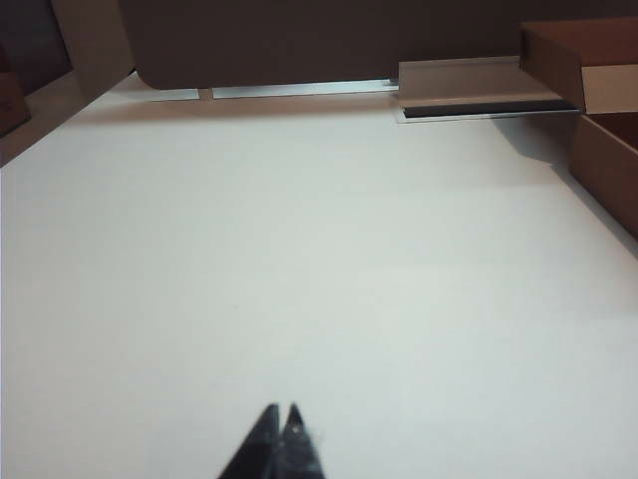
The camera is 22.0 centimetres above the table.
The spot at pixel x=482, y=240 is 0.0 centimetres above the table.
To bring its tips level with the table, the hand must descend 13.7 centimetres.
